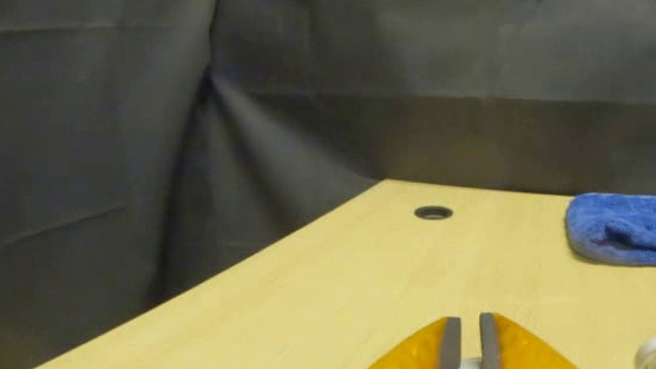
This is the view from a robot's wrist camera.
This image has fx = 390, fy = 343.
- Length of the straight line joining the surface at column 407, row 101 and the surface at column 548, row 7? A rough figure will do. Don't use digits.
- thirty-one centimetres
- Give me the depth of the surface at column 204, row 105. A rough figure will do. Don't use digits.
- eighty-one centimetres
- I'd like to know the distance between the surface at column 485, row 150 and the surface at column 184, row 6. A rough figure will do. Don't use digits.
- seventy centimetres
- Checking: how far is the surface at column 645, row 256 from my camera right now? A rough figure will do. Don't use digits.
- thirty centimetres
